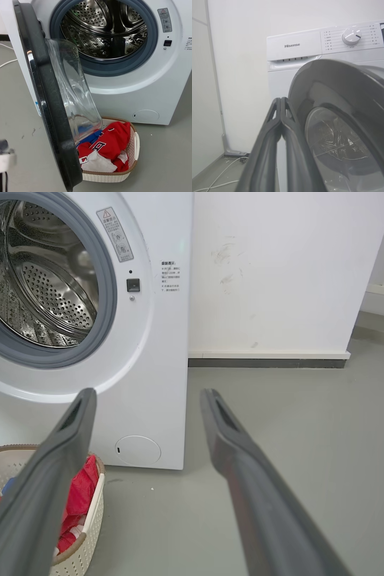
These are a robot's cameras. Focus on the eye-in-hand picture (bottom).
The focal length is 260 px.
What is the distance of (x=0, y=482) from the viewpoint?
540 millimetres

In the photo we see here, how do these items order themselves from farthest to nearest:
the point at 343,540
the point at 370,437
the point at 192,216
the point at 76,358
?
the point at 370,437 → the point at 343,540 → the point at 76,358 → the point at 192,216

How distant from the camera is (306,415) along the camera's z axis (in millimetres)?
951

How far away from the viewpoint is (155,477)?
69.3 cm

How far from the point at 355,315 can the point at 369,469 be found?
1.996ft

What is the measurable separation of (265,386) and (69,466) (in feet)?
3.484

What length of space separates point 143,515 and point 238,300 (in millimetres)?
824

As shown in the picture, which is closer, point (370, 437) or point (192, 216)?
point (192, 216)

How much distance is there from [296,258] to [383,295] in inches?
30.88

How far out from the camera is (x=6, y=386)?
1.766ft

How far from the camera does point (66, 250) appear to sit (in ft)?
2.415

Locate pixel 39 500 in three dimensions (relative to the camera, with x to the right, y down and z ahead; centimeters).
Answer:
(-4.0, 3.1, 6.3)

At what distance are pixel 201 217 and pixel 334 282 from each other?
20.84 inches

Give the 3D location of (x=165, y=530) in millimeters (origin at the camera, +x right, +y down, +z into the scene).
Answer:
(-59, 322, 577)

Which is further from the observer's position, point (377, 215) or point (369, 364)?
point (369, 364)

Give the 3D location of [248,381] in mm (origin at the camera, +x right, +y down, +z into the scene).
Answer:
(220, -10, 1116)

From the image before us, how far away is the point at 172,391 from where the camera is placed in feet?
1.787

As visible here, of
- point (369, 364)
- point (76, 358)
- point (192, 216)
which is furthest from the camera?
point (369, 364)

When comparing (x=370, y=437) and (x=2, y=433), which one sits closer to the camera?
(x=2, y=433)

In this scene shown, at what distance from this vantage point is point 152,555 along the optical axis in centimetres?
53.1

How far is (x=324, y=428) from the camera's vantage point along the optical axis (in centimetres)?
89.5

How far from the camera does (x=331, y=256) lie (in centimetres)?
98.5

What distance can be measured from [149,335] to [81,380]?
192 millimetres
